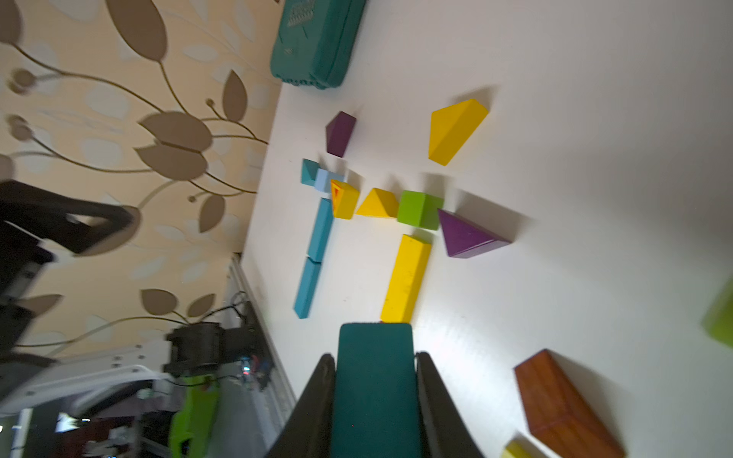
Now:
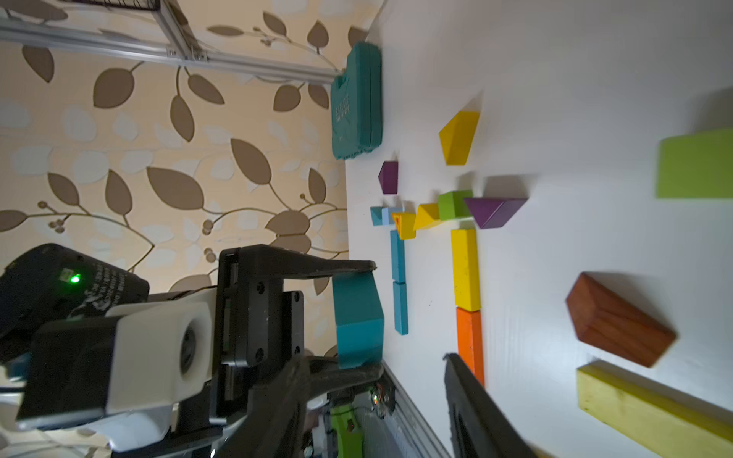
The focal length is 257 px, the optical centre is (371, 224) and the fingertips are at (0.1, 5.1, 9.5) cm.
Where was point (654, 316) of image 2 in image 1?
[611, 431]
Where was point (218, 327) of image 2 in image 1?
out of view
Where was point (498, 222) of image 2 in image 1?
[467, 255]
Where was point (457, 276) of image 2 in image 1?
[392, 289]
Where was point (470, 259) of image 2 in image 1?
[415, 278]
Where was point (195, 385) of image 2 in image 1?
out of view
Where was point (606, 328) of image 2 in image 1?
[566, 433]
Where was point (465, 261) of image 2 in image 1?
[409, 278]
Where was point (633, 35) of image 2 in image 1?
out of view
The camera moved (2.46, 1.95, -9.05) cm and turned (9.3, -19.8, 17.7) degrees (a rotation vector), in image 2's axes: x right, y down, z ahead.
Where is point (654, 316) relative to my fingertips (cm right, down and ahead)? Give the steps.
Match in image 1: (611, 431)
Lens distortion: small
Without the rotation = (611, 431) rotated by (-9.3, 19.8, -17.7) degrees = (1135, 527)
Parallax in x = 1135 - 654 = 481 px
Pixels from centre = 1135 - 371 = 764 px
Depth = (focal length × move right - pixels from centre × move ahead) / parallax = (257 × 2.46 - 764 × (-9.05)) / 481 = (632.22 - (-6914.2)) / 481 = 7546.42 / 481 = 15.7 cm
Right of the camera ≈ 17.3 cm
Down from the camera ≈ 5.3 cm
From the fingertips = (right, down, depth) - fingertips = (17.3, 5.3, 15.7) - (0.1, 5.1, 9.5) = (17.2, 0.2, 6.2) cm
Is that point where the fingertips would close? no
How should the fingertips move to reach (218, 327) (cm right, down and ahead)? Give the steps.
Match in image 1: out of view, so can't triangulate
Depth by eye ≈ 16.7 cm
Right of the camera ≈ -10.0 cm
Down from the camera ≈ 6.3 cm
From the fingertips = (right, down, depth) - fingertips = (-10.0, 6.3, 16.7) - (0.1, 5.1, 9.5) = (-10.1, 1.2, 7.2) cm
Is that point where the fingertips would close? no
